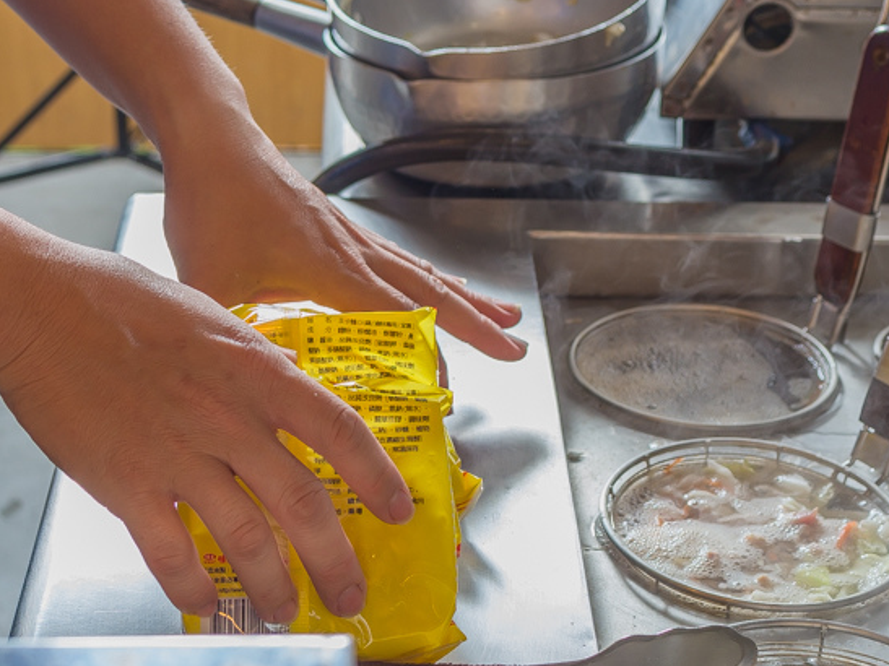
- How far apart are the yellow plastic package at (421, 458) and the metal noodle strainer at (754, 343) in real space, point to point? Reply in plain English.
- The straight-line distance between the yellow plastic package at (421, 458) and the metal noodle strainer at (754, 343) is 338 mm.
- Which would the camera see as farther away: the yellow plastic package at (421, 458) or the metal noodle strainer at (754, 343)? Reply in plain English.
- Of the yellow plastic package at (421, 458) and the metal noodle strainer at (754, 343), the more remote from the camera is the metal noodle strainer.
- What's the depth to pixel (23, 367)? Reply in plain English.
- The camera is separated from pixel (23, 367) by 795 mm.
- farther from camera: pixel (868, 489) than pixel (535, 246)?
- no
